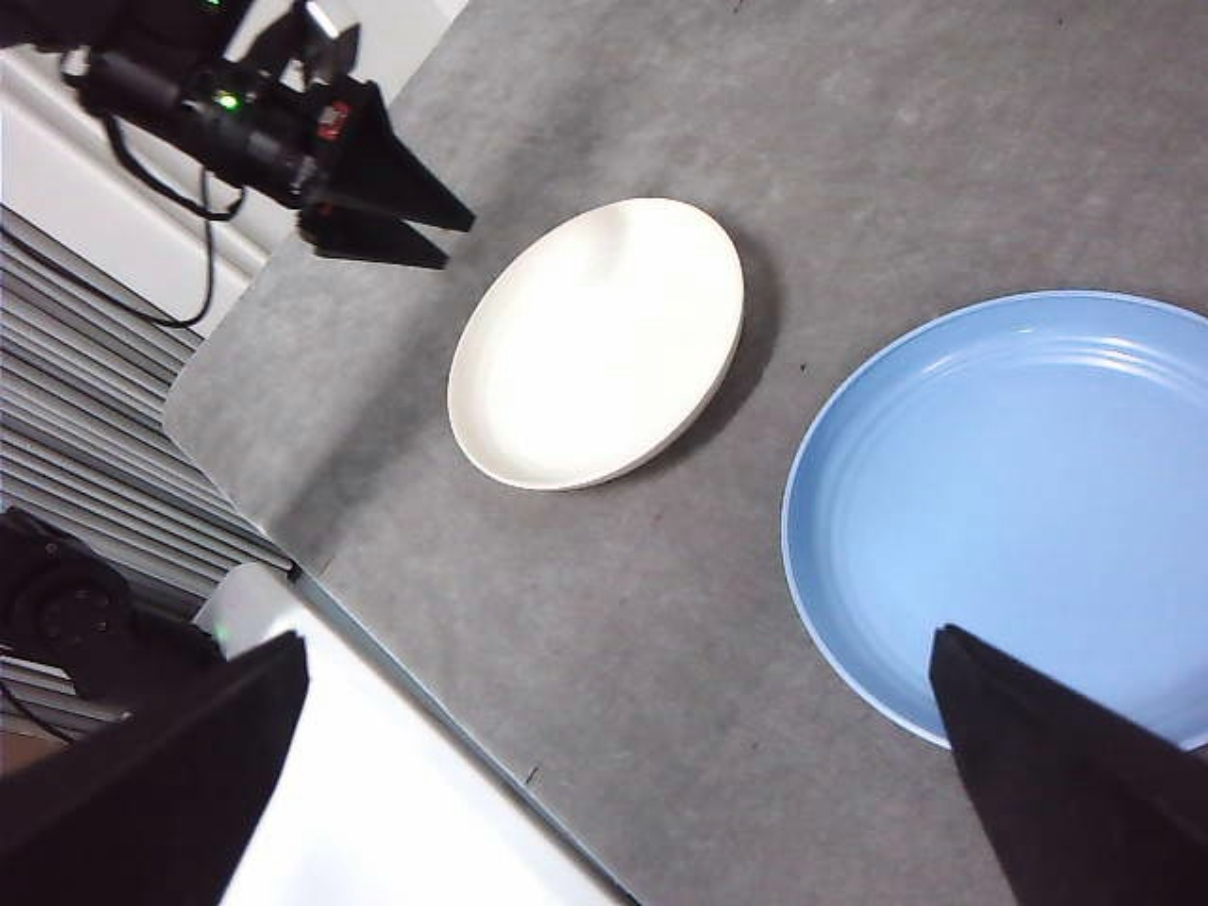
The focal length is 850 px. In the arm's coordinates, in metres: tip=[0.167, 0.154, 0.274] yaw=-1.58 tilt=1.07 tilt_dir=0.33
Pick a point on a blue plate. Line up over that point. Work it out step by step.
Blue plate: at (1020, 501)
Where the gripper would land: (987, 889)
Offset right in the image ≈ 0.048 m
Offset up in the image ≈ 0.139 m
Image right, in the arm's axes = (cos(yaw), sin(yaw)) = (cos(-1.58), sin(-1.58)) = (-0.009, -1.000)
Image up, in the arm's axes = (-sin(yaw), cos(yaw)) = (1.000, -0.009)
Move = offset right · image right + offset up · image up = 0.048 · (-0.009, -1.000) + 0.139 · (1.000, -0.009) = (0.139, -0.049) m
Target = tip + move = (0.167, 0.154) + (0.139, -0.049) = (0.306, 0.105) m
Distance to move = √(0.139² + (-0.049)²) = 0.147 m
Lined up to begin with (within 0.02 m)? 0.147 ≥ 0.02, so no
